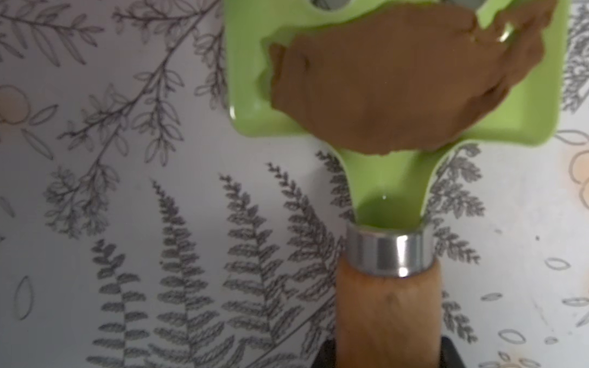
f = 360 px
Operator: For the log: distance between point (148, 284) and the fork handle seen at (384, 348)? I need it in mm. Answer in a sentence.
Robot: The actual distance between point (148, 284) and the fork handle seen at (384, 348) is close to 69 millimetres.
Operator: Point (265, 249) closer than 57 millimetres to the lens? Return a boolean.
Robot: False
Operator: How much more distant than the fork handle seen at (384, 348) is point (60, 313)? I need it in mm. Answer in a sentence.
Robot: The depth of point (60, 313) minus the depth of the fork handle seen at (384, 348) comes out to 50 millimetres.
